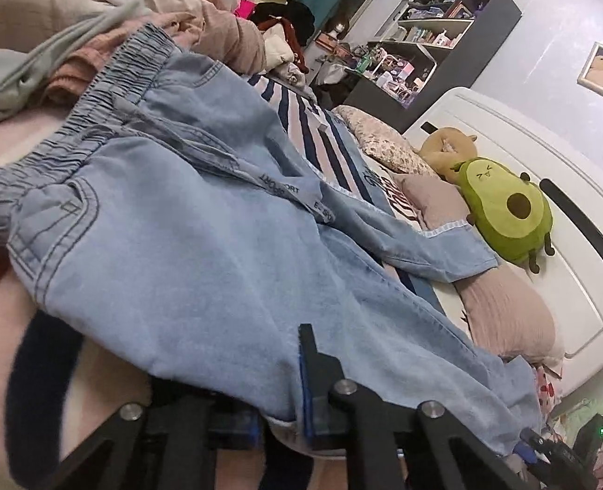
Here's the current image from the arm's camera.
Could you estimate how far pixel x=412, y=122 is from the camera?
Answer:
approx. 150.3 cm
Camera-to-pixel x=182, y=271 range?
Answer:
approx. 12.2 cm
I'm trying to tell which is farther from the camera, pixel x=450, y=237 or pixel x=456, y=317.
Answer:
pixel x=450, y=237
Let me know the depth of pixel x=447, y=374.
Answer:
approx. 22.8 cm
